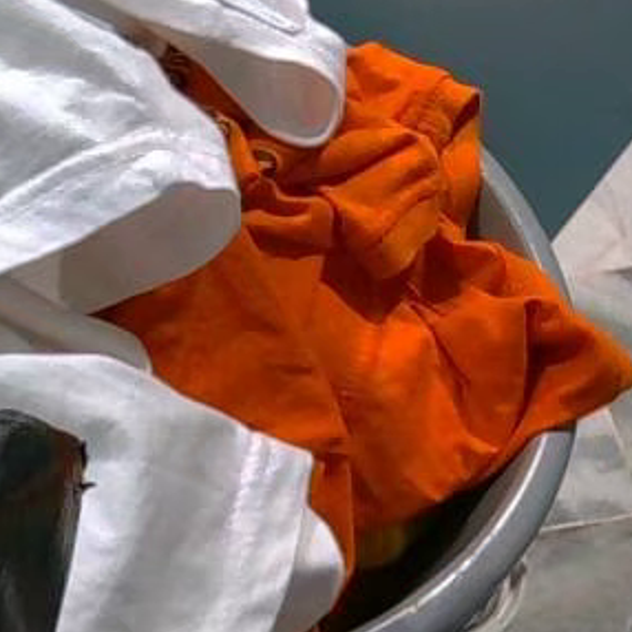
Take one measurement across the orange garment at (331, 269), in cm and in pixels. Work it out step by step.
Physical size ≈ 16.2 cm
Edge pixels: (205, 73), (469, 484)
Size in the image = sqrt((469 - 205)^2 + (484 - 73)^2) = 488 px
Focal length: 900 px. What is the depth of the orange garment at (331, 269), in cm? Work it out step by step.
Depth = focal length * physical size / size in the image = 900 * 16.2 / 488 = 29.9 cm
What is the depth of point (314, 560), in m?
0.230
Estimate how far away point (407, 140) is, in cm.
32.8
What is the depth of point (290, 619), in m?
0.232
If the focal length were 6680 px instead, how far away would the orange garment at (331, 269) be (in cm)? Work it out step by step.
Depth = focal length * physical size / size in the image = 6680 * 16.2 / 488 = 221.8 cm
